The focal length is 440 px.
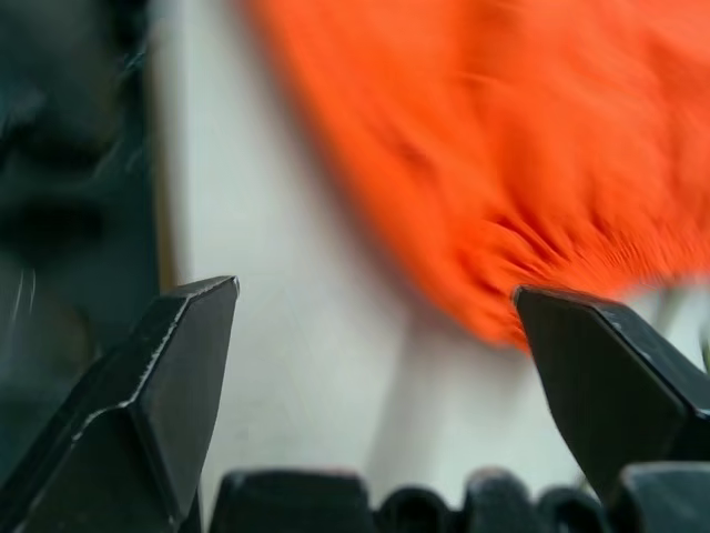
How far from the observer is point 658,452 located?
2.38 inches

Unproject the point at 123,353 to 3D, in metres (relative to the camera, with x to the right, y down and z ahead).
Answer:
(-0.033, 0.013, 0.063)

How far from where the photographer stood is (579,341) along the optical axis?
0.08m

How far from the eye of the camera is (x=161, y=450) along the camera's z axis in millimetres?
62

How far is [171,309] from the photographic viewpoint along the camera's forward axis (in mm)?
72

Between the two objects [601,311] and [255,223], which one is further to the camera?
[255,223]

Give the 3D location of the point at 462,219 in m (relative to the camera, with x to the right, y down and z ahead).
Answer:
(0.036, -0.015, 0.139)

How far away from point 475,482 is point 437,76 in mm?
130

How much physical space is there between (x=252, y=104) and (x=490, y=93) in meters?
0.08

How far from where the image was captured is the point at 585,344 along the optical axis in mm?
75

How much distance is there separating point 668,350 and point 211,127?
0.13 metres

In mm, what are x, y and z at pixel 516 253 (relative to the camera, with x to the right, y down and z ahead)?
(54, -4, 142)

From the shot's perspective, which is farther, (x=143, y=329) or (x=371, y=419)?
(x=371, y=419)

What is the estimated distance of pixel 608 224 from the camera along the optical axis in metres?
0.16

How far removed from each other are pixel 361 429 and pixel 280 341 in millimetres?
39

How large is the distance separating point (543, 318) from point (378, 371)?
67mm

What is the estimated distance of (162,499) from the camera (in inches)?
2.58

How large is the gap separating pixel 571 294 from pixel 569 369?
0.01 m

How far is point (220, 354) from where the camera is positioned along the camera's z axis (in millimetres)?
89

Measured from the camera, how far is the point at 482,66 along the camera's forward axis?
0.16 metres
